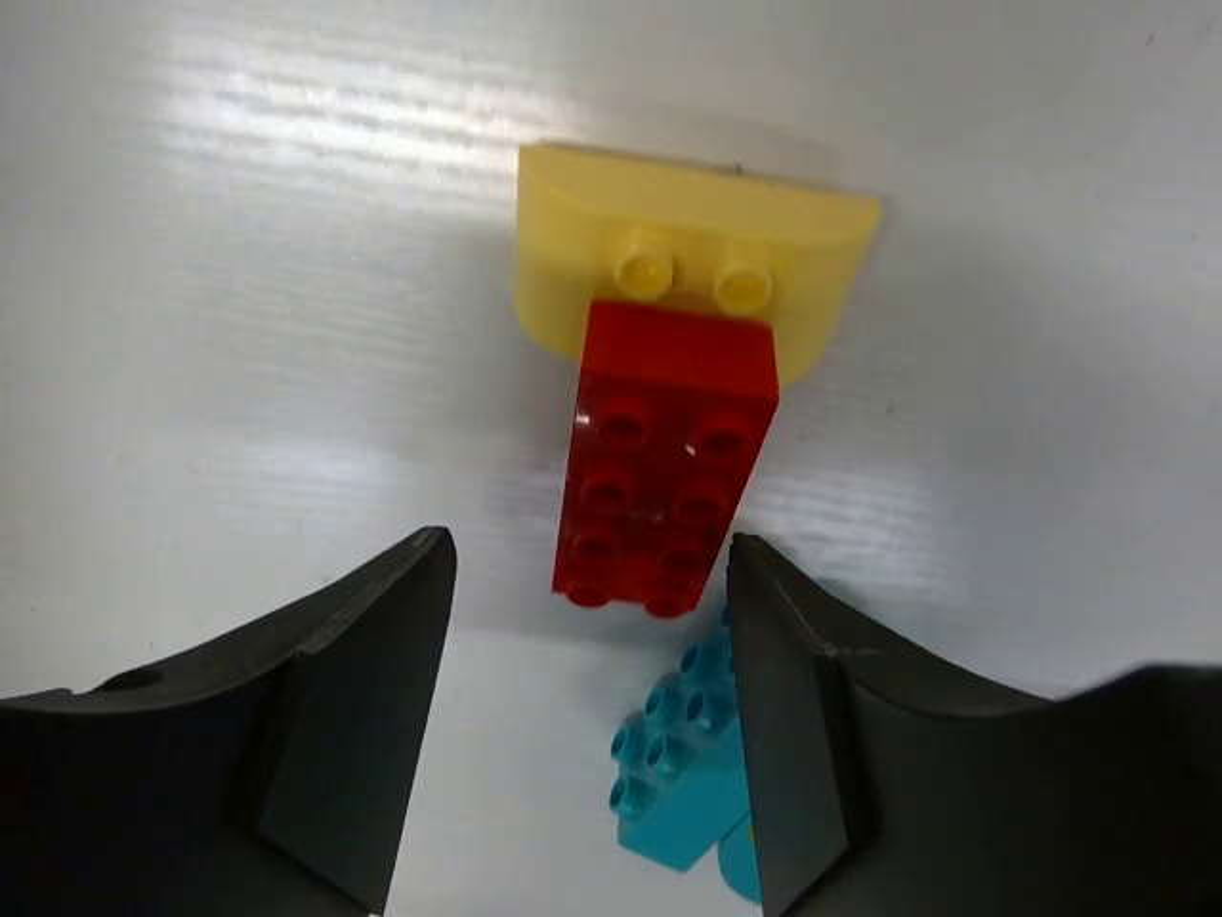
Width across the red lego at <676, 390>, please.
0.031 m
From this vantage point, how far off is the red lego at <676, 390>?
0.118 m
